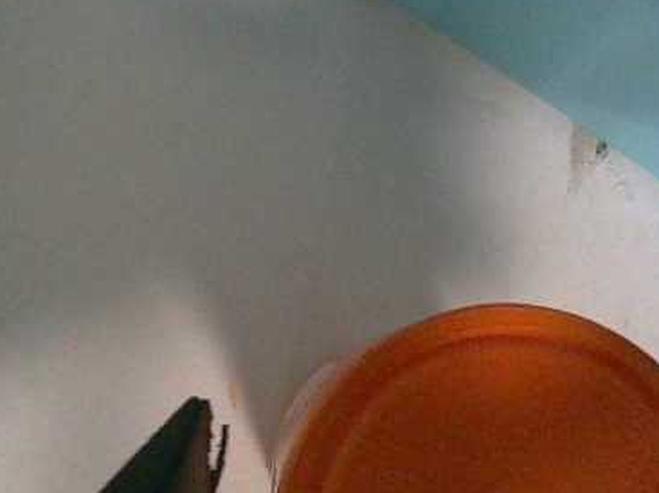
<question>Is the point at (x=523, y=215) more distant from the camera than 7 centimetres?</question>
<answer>Yes.</answer>
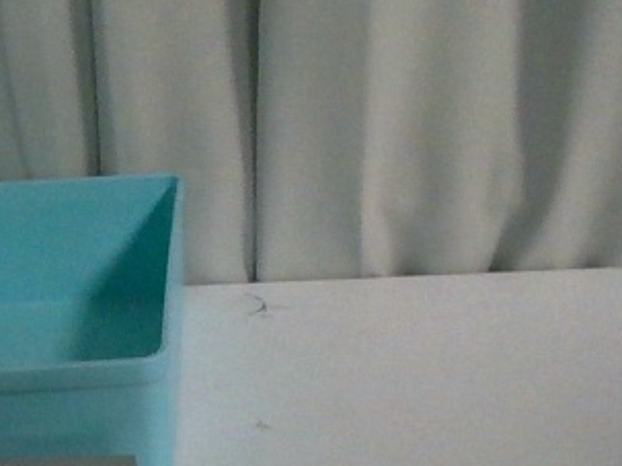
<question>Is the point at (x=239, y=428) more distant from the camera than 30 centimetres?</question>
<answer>Yes.</answer>
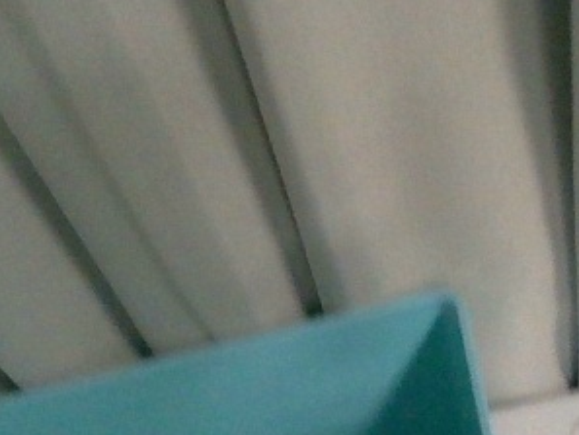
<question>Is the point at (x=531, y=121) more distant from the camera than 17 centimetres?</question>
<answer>Yes.</answer>
